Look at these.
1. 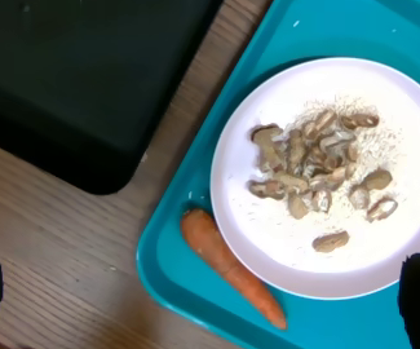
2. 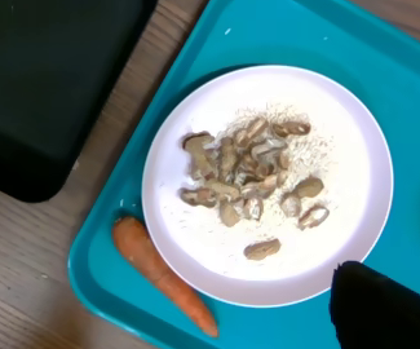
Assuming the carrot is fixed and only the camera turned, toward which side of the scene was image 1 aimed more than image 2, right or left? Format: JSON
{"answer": "left"}

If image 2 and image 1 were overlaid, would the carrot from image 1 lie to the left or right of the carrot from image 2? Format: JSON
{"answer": "right"}

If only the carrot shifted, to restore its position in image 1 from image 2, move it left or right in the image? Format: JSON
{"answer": "right"}

